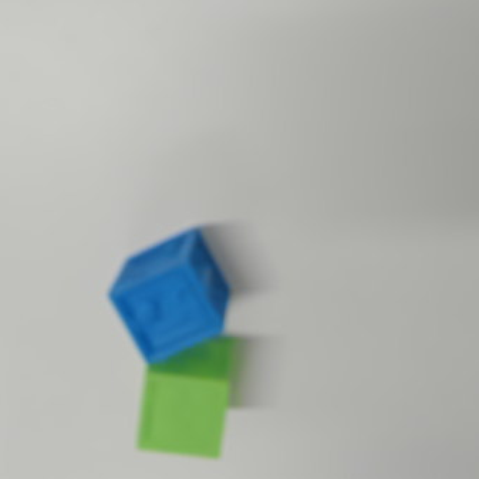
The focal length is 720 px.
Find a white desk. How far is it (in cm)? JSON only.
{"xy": [384, 16], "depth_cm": 44.5}
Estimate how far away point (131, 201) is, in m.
0.475
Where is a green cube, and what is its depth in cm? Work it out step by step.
Position in the image: (189, 398)
Endpoints: (144, 388), (229, 399)
Apparent size = sqrt((229 - 144)^2 + (399 - 388)^2) = 86 px
Actual size: about 5.3 cm
Depth = focal length * actual size / apparent size = 720 * 5.3 / 86 = 44.4 cm
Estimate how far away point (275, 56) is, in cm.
45.2
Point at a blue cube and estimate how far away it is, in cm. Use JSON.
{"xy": [169, 293], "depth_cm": 43.7}
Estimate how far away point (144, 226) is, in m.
0.479
